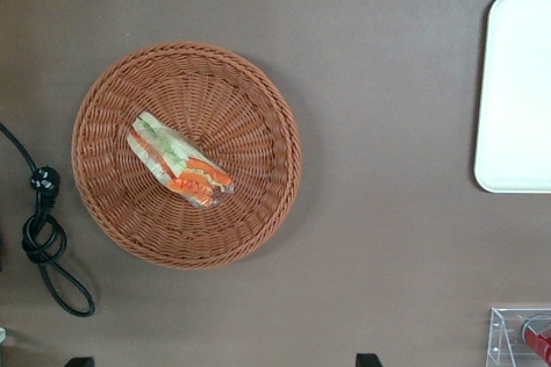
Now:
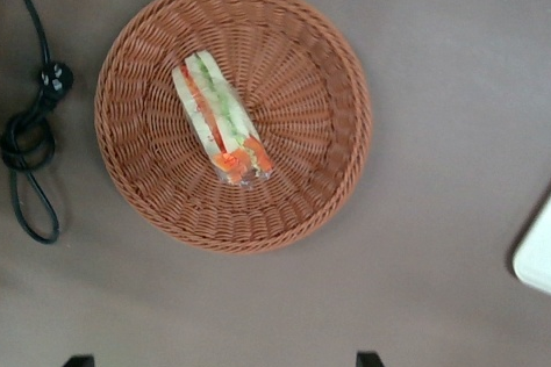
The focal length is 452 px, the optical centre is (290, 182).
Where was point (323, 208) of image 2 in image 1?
[284, 195]
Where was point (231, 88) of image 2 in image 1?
[174, 131]
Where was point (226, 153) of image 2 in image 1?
[177, 179]
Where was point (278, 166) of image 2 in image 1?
[239, 178]
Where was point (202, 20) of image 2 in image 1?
[133, 89]
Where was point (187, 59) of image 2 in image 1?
[134, 124]
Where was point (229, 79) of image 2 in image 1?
[171, 125]
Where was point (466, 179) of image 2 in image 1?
[401, 125]
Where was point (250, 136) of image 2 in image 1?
[190, 158]
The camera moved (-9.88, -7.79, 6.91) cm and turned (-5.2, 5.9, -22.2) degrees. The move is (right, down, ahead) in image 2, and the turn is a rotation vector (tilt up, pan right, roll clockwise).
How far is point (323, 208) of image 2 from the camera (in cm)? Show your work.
Same point in image 1: (284, 195)
Lens distortion: small
With the camera's turn undone = (284, 195) rotated by (5.2, -5.9, 22.2) degrees = (242, 143)
Parallax in x = 242 - 323 = -81 px
Pixels from centre = 242 - 290 = -48 px
Depth = (focal length × move right - pixels from centre × move ahead) / parallax = (452 × (-9.88) - (-48) × 6.91) / (-81) = (-4465.76 - (-331.68)) / (-81) = -4134.08 / (-81) = 51.0 cm
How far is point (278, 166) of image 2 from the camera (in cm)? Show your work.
Same point in image 1: (239, 178)
Lens distortion: small
With the camera's turn undone = (239, 178) rotated by (5.2, -5.9, 22.2) degrees = (205, 109)
Parallax in x = 205 - 278 = -73 px
Pixels from centre = 205 - 290 = -85 px
Depth = (focal length × move right - pixels from centre × move ahead) / parallax = (452 × (-9.88) - (-85) × 6.91) / (-73) = (-4465.76 - (-587.35)) / (-73) = -3878.41 / (-73) = 53.1 cm
